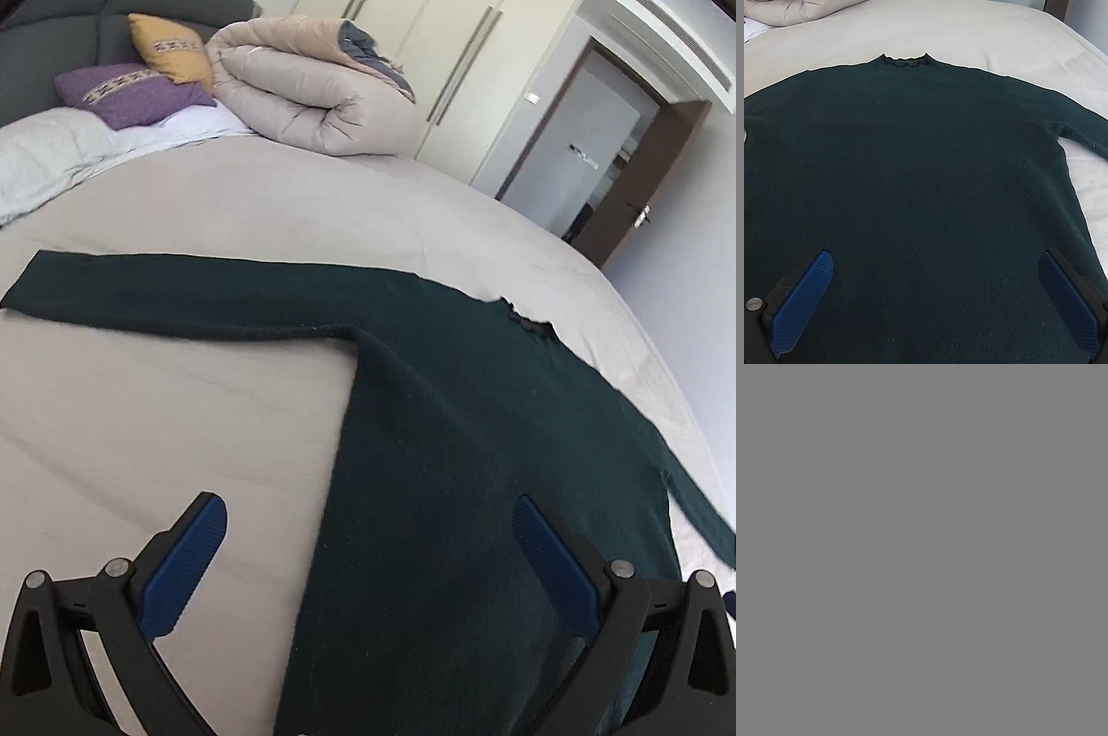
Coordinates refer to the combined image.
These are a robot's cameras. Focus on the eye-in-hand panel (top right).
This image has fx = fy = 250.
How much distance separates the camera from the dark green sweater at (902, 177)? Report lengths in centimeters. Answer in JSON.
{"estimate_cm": 32.3}
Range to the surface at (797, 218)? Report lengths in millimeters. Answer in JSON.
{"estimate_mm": 278}
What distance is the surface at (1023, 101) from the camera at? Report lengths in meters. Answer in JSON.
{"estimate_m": 0.443}
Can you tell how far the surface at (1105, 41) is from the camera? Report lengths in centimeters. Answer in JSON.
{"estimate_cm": 130.1}
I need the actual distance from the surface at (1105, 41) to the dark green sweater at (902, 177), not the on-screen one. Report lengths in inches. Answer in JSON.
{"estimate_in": 77.2}
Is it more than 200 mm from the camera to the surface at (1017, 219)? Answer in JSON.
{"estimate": true}
